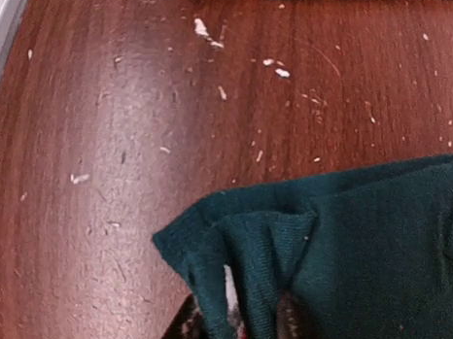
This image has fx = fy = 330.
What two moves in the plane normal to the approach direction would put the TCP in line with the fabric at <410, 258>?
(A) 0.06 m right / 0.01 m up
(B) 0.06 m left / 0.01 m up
(A)
